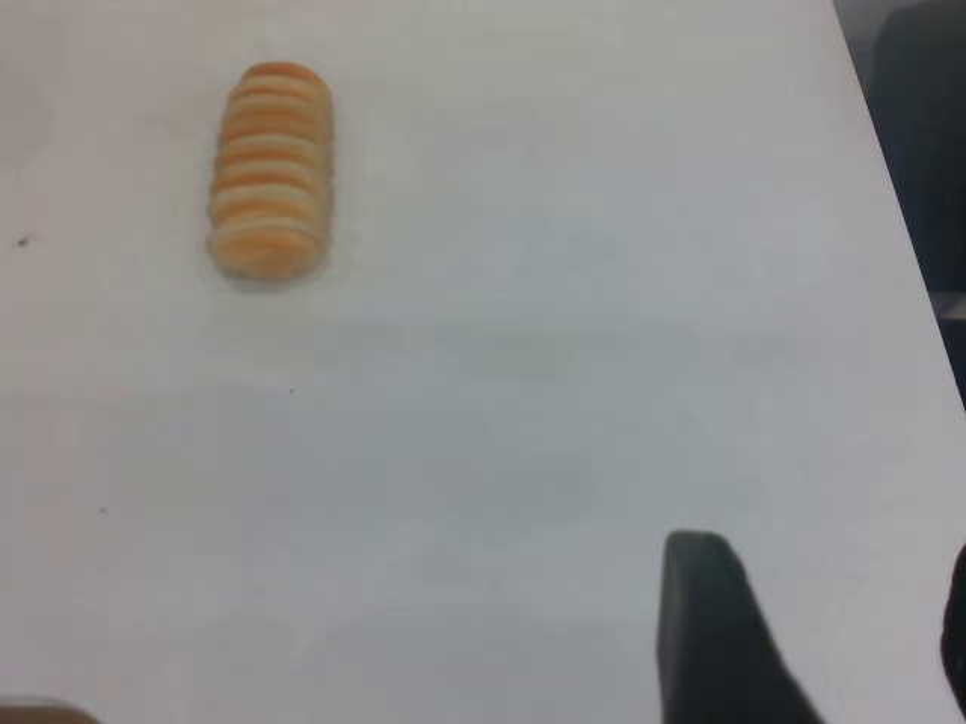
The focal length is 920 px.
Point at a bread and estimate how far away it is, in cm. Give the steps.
Location: (269, 210)
Endpoints: (215, 170), (332, 173)
Apparent span = sqrt((332 - 215)^2 + (173 - 170)^2) = 117 px
True span ≈ 6.3 cm
Distance from the camera = focal length * true span / apparent span = 920 * 6.3 / 117 = 49.5 cm
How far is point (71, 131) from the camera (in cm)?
55.8
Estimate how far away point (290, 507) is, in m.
0.45
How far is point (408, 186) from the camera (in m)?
0.55
